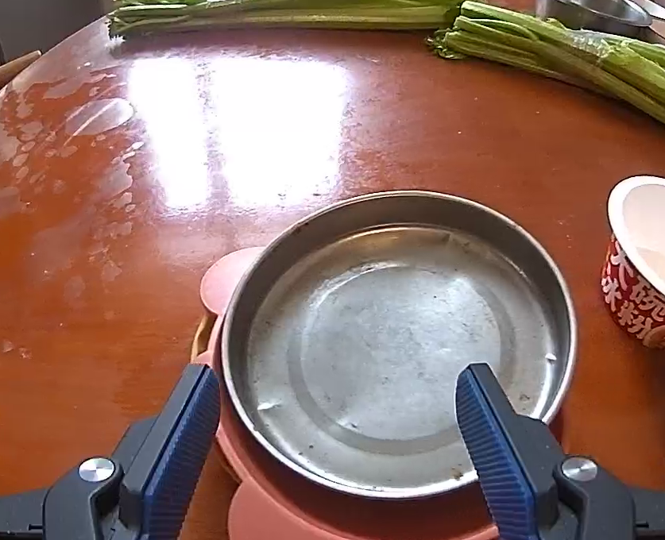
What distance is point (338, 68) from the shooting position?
0.41 m

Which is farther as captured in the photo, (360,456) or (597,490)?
(360,456)

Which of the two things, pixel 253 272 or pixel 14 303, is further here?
pixel 14 303

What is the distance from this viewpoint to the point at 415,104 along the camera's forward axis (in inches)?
14.92

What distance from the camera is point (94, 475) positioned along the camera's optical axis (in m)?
0.07

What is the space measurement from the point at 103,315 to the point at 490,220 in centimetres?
19.8

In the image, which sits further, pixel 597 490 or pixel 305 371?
pixel 305 371

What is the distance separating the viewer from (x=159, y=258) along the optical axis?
263 mm

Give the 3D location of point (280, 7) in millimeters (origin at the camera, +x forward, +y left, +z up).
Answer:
(457, 57, 274)

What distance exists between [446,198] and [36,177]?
28.8cm

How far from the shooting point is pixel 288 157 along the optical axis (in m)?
0.33

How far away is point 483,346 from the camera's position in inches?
7.48

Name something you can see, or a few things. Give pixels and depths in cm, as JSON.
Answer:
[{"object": "table", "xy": [267, 136], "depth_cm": 34.1}]

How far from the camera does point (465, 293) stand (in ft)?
0.68

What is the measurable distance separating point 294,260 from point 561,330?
0.394 ft

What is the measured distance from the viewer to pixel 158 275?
256 mm

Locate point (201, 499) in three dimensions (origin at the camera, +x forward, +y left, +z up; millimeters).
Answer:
(181, 54, -95)

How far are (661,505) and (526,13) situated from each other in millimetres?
666
